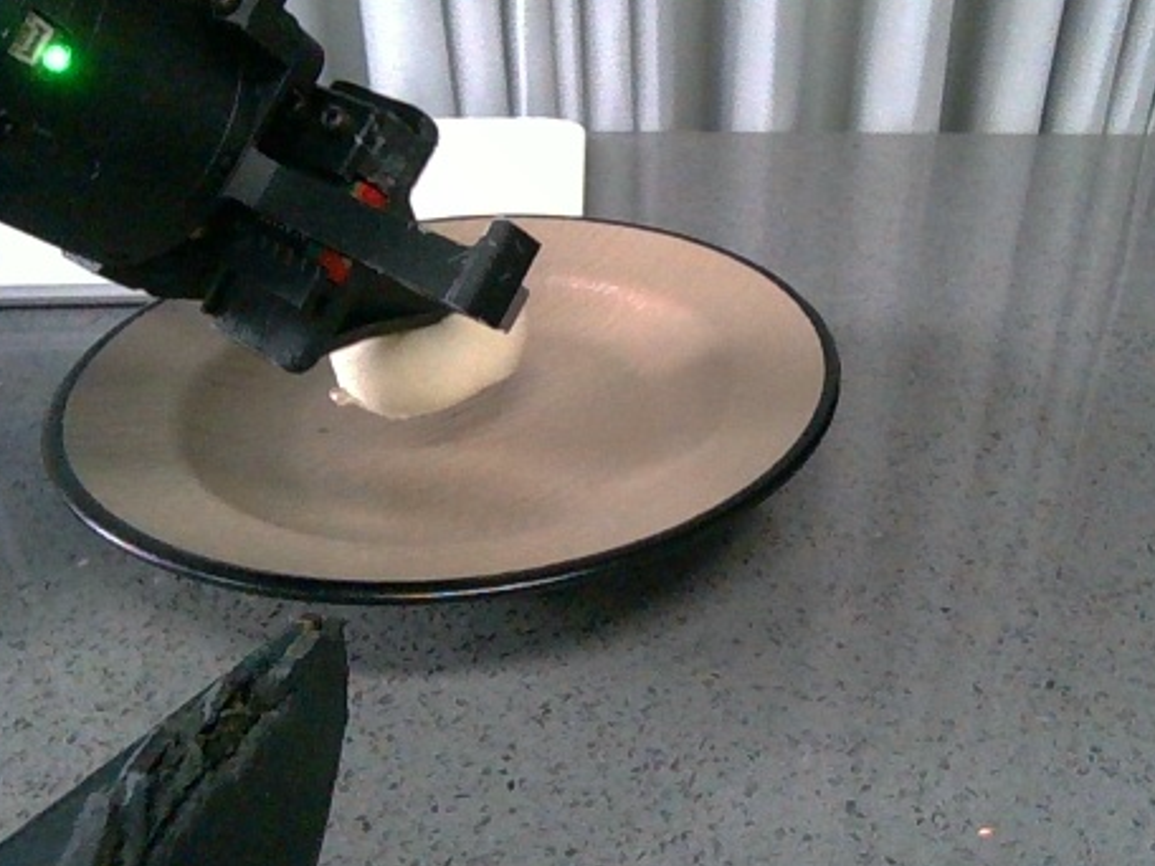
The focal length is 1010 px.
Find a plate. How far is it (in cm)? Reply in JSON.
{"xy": [669, 393], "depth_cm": 32.6}
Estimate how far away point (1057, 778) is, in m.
0.226
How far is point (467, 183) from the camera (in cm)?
59.2
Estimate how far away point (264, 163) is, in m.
0.214
